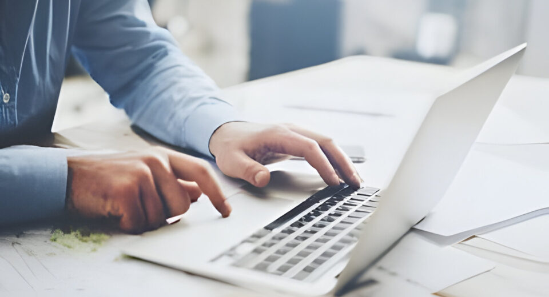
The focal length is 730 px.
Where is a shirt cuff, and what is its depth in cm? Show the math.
Location: (207, 123)
Opposite edges: (187, 146), (226, 102)
Apparent span = sqrt((226 - 187)^2 + (146 - 102)^2) = 59 px
Physical span ≈ 8.8 cm
Depth = focal length * physical span / apparent span = 730 * 8.8 / 59 = 108.9 cm
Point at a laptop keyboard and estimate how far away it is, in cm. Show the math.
Location: (307, 235)
Opposite edges: (213, 261), (379, 197)
Apparent span = sqrt((379 - 213)^2 + (261 - 197)^2) = 178 px
Physical span ≈ 19.0 cm
Depth = focal length * physical span / apparent span = 730 * 19.0 / 178 = 77.9 cm
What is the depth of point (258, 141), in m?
1.012
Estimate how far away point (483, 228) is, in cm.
84.4
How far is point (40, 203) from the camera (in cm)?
85.8
